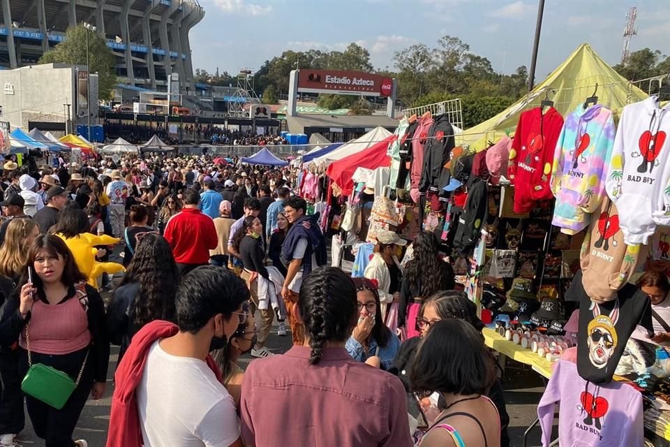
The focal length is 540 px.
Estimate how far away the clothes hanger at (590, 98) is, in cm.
381.4
